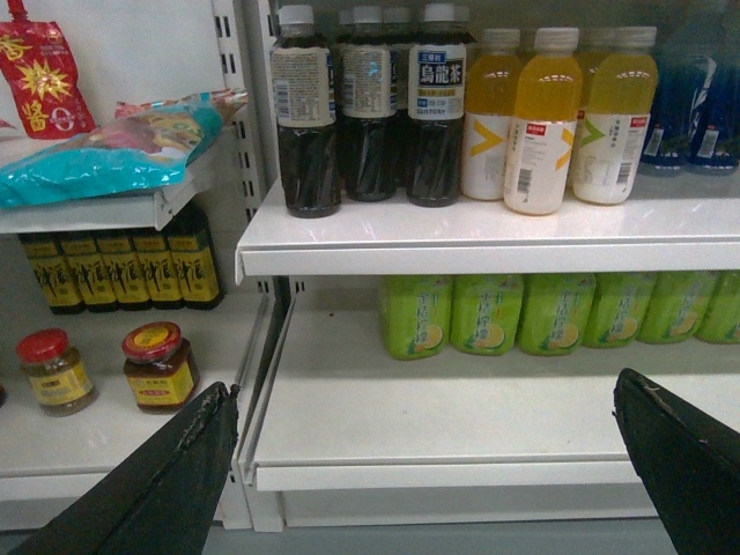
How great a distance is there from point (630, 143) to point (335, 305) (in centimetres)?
53.5

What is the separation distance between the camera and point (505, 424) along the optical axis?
60.7cm

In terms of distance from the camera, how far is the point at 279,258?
0.48 meters

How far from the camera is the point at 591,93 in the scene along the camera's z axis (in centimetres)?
51.5

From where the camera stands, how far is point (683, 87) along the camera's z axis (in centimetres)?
60.1

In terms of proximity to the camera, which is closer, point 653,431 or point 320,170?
point 653,431

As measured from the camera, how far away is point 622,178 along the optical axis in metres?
0.53

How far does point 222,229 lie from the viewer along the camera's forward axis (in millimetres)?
840

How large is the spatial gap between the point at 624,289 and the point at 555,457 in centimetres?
26.8

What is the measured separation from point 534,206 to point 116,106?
0.64 m

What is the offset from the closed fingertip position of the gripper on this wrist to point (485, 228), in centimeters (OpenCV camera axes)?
(10.6, -8.5, 40.0)

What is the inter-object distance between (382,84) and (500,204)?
0.19m

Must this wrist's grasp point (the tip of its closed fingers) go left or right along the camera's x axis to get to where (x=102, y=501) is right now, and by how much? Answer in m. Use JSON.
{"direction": "left", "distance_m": 0.049}

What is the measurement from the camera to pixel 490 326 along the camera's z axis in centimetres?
68.8

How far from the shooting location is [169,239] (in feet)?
2.55

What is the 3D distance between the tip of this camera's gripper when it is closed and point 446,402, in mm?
566

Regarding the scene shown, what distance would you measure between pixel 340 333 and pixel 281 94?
418 millimetres

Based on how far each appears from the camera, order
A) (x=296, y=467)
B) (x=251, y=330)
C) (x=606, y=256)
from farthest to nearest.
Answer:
1. (x=251, y=330)
2. (x=296, y=467)
3. (x=606, y=256)

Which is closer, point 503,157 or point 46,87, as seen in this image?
point 503,157

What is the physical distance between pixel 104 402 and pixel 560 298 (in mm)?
657

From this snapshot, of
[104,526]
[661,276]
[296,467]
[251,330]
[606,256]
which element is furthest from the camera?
[251,330]

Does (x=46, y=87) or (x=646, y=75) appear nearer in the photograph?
(x=646, y=75)

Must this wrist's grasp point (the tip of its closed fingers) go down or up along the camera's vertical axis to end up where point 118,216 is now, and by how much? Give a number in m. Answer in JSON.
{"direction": "up", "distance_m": 0.088}

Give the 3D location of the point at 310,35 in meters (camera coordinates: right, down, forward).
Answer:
(-0.067, -0.251, 0.462)

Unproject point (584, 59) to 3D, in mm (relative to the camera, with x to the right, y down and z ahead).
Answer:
(228, -251, 510)

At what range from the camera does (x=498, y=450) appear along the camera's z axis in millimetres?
574

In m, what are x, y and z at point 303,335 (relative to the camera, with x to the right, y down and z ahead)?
(-0.125, 0.083, 0.781)
